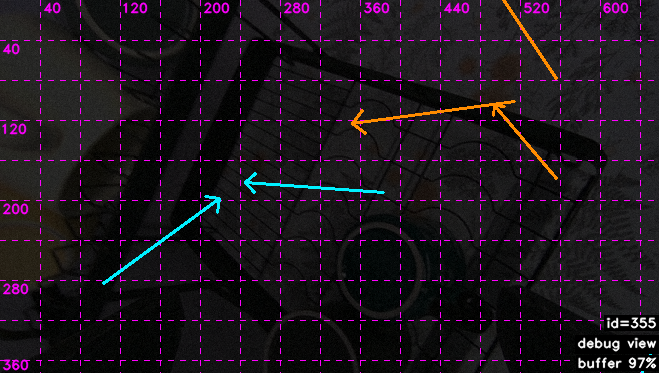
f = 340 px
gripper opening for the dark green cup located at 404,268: 7.6 centimetres
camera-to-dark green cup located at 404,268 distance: 23.7 centimetres
